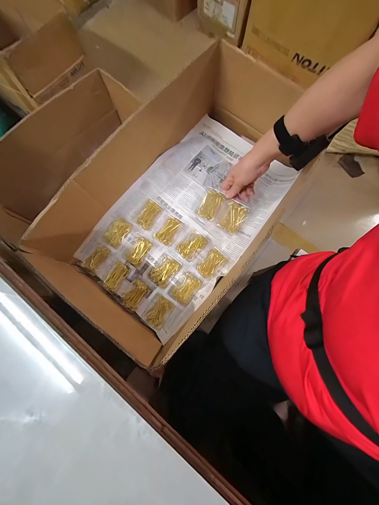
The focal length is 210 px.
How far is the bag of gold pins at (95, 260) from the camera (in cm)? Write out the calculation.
Edge pixels: (107, 247), (85, 269)
Physical size ≈ 7.9 cm
Size in pixels = √((107 - 85)² + (269 - 247)²) = 31 px
Depth = focal length × physical size / size in pixels = 210 × 7.9 / 31 = 53.5 cm
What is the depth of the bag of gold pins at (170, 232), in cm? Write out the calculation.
Edge pixels: (176, 218), (160, 242)
Physical size ≈ 7.3 cm
Size in pixels = √((176 - 160)² + (242 - 218)²) = 29 px
Depth = focal length × physical size / size in pixels = 210 × 7.3 / 29 = 52.9 cm
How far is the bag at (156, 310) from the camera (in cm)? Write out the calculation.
Edge pixels: (167, 299), (148, 326)
Physical size ≈ 8.0 cm
Size in pixels = √((167 - 148)² + (326 - 299)²) = 33 px
Depth = focal length × physical size / size in pixels = 210 × 8.0 / 33 = 50.9 cm
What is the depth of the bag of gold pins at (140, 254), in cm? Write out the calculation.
Edge pixels: (147, 239), (130, 264)
Physical size ≈ 7.7 cm
Size in pixels = √((147 - 130)² + (264 - 239)²) = 30 px
Depth = focal length × physical size / size in pixels = 210 × 7.7 / 30 = 53.9 cm
